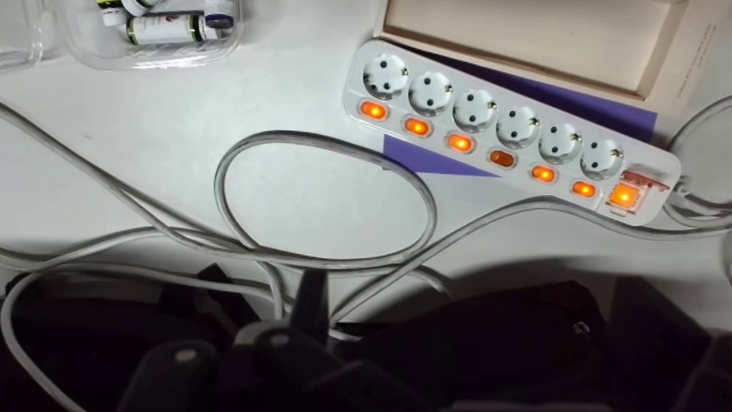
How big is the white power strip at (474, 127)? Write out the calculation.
True span ≈ 31.2 cm
Edge pixels: (348, 78), (664, 201)
Span in pixels = √((664 - 348)² + (201 - 78)²) = 339 px
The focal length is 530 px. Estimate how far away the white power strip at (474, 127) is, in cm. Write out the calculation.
Distance = focal length · true span / span in pixels = 530 · 31.2 / 339 = 48.8 cm
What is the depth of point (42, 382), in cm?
48.7
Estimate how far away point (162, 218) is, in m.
0.549
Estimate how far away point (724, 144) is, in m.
0.513
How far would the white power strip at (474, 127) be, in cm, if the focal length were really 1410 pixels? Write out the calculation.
Distance = focal length · true span / span in pixels = 1410 · 31.2 / 339 = 129.8 cm
